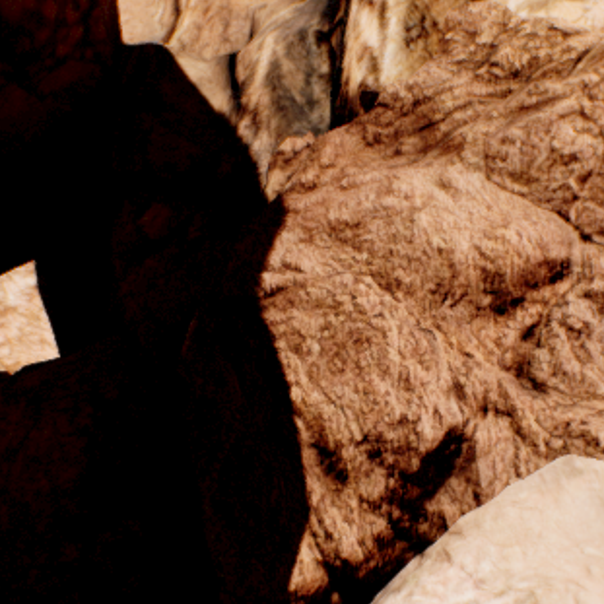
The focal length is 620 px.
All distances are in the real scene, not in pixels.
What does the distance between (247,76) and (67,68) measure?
204 centimetres

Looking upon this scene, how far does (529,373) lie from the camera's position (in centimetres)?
409

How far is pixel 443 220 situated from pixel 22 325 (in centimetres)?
3288

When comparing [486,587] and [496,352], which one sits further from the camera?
[496,352]

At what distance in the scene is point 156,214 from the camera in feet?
21.5

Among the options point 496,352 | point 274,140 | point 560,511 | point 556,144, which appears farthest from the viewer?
point 274,140

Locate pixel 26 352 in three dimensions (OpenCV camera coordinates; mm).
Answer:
(-13519, 2673, 31935)

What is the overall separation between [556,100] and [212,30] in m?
6.10

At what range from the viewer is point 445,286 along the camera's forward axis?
4188 mm

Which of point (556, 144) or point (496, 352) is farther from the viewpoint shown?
point (556, 144)

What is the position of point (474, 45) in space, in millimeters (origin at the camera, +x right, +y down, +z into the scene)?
(1618, -2332, 5867)

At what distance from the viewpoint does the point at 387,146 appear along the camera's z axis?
574cm

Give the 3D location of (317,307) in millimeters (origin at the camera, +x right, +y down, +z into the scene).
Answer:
(125, 58, 4364)

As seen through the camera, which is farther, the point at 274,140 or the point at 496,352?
the point at 274,140

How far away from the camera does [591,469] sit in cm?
364

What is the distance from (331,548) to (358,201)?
2589 mm

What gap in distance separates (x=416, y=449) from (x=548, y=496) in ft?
2.81

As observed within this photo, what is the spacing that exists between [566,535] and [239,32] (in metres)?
8.26

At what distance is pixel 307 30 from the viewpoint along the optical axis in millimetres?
8290

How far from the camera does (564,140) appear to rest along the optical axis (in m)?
4.49

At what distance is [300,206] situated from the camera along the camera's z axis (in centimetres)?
537

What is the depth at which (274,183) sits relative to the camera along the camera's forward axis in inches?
278

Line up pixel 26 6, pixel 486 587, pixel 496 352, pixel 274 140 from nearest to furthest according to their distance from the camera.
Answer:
1. pixel 486 587
2. pixel 496 352
3. pixel 26 6
4. pixel 274 140
